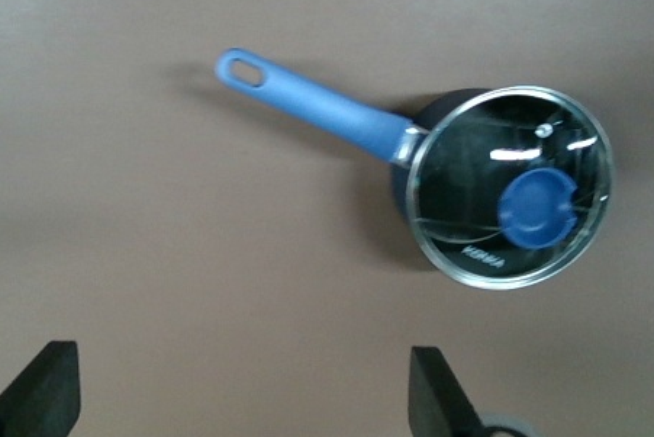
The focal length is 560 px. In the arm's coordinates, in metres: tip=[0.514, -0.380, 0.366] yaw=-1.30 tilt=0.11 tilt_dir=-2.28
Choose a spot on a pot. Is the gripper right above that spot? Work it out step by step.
Pot: pixel (509, 185)
Spot straight below the gripper: (245, 161)
Gap right in the picture ≈ 0.195 m
Gap up in the picture ≈ -0.001 m
Picture right, in the arm's axes = (cos(yaw), sin(yaw)) = (cos(-1.30), sin(-1.30)) = (0.267, -0.964)
Picture up, in the arm's axes = (-sin(yaw), cos(yaw)) = (0.964, 0.267)
Move = gap right × picture right + gap up × picture up = 0.195 × (0.267, -0.964) + (-0.001) × (0.964, 0.267) = (0.051, -0.188) m
Target = tip + move = (0.514, -0.380) + (0.051, -0.188) = (0.565, -0.568) m
Length of the move = √(0.051² + (-0.188)²) = 0.195 m
Lined up (within 0.02 m)? 0.195 ≥ 0.02, so no
